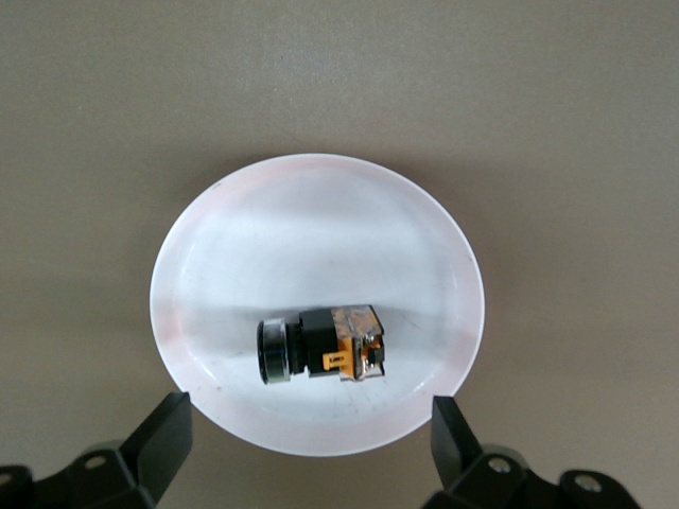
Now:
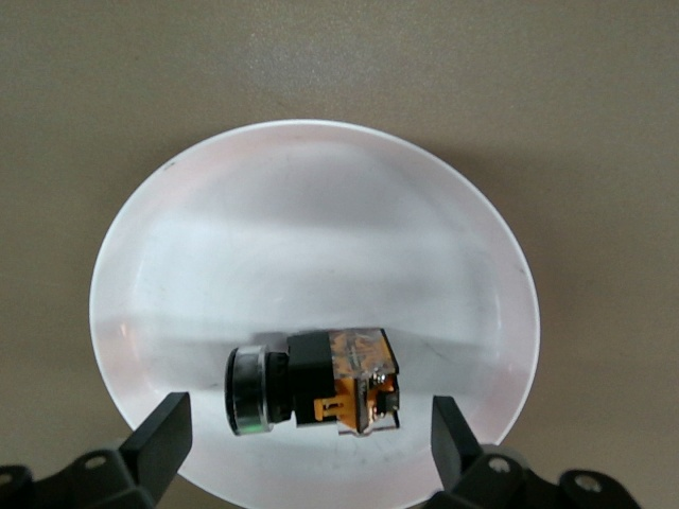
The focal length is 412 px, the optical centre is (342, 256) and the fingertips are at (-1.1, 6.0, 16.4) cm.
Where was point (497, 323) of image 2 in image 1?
[454, 299]
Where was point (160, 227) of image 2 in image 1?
[202, 231]
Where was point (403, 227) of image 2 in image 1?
[385, 229]
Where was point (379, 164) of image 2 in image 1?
[367, 184]
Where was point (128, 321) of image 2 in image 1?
[175, 304]
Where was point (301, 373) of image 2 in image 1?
[313, 334]
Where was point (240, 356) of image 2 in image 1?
[267, 325]
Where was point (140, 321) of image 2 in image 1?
[184, 304]
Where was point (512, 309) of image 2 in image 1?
[465, 288]
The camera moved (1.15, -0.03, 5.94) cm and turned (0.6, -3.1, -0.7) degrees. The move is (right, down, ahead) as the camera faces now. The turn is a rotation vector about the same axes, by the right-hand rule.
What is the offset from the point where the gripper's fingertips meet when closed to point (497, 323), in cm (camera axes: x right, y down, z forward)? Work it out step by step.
Match in image 1: (454, 299)
Lens distortion: small
Without the rotation = (454, 299) rotated by (-0.6, 3.1, 0.7) degrees = (478, 306)
Shift in x = 478 - 497 = -19 px
Pixels from centre = 478 - 342 = 136 px
Depth = (focal length * move right - pixels from centre * move ahead) / shift = (412 * 1.15 - 136 * 5.94) / (-19) = (473.8 - 807.84) / (-19) = -334.04 / (-19) = 17.6 cm
Right of the camera = (x - centre x) * depth / focal length = (497 - 342) * 17.6 / 412 = 6.6 cm
Down from the camera = (y - centre y) * depth / focal length = (323 - 256) * 17.6 / 412 = 2.9 cm
Offset = (right, down, depth) - fingertips = (6.6, 2.9, 17.6) - (-1.1, 6.0, 16.4) = (7.7, -3.1, 1.2) cm
If I closed now, would that point be between the fingertips? no
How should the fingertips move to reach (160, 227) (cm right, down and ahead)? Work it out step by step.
Match in image 1: (202, 231)
Lens distortion: small
Without the rotation = (202, 231) rotated by (-0.6, 3.1, 0.7) degrees = (227, 234)
Shift in x = 227 - 160 = 67 px
Pixels from centre = 227 - 342 = -115 px
Depth = (focal length * move right - pixels from centre * move ahead) / shift = (412 * 1.15 - (-115) * 5.94) / 67 = (473.8 - (-683.1)) / 67 = 1156.9 / 67 = 17.3 cm
Right of the camera = (x - centre x) * depth / focal length = (160 - 342) * 17.3 / 412 = -7.6 cm
Down from the camera = (y - centre y) * depth / focal length = (227 - 256) * 17.3 / 412 = -1.2 cm
Offset = (right, down, depth) - fingertips = (-7.6, -1.2, 17.3) - (-1.1, 6.0, 16.4) = (-6.5, -7.2, 0.9) cm
If I closed now, would that point be between the fingertips? no
